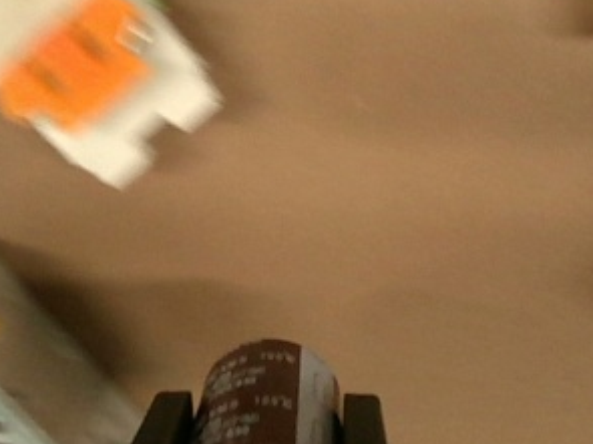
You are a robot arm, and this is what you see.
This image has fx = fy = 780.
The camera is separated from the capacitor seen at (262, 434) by 5.4 in.
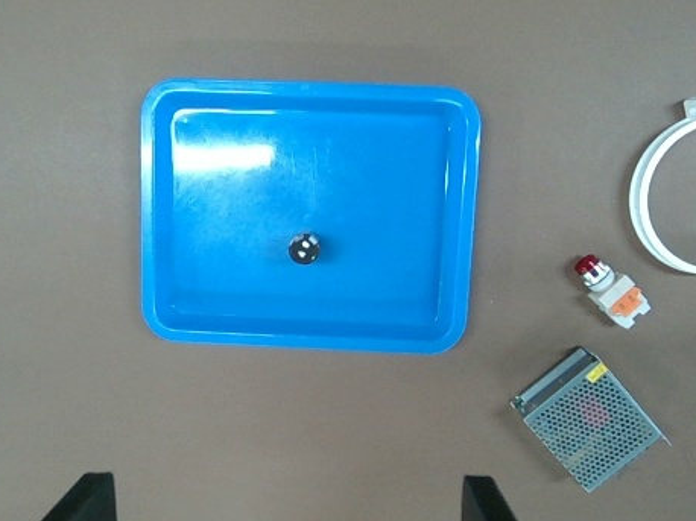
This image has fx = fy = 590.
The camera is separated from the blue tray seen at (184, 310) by 24.4 in.
